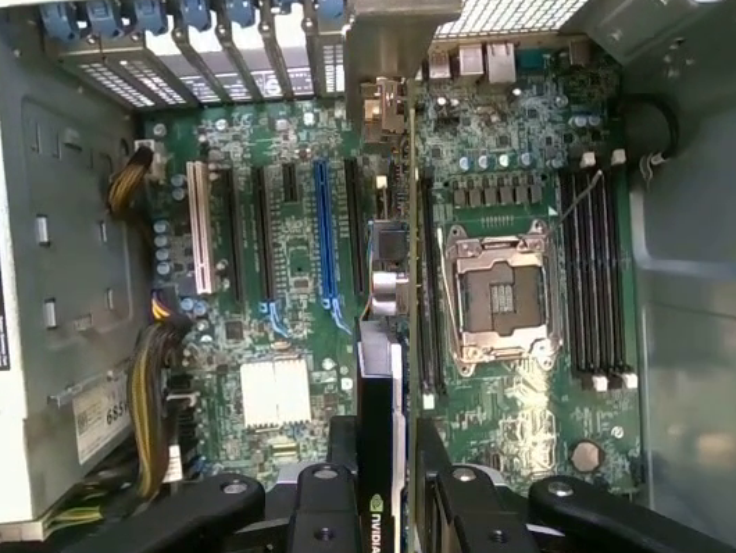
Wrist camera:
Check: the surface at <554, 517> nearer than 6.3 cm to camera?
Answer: nope
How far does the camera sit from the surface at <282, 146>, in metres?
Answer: Roughly 0.360 m from the viewpoint.
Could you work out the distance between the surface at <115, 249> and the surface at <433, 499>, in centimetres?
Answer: Around 26.7 cm, point to point.
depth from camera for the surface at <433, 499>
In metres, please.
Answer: Maybe 0.117 m.
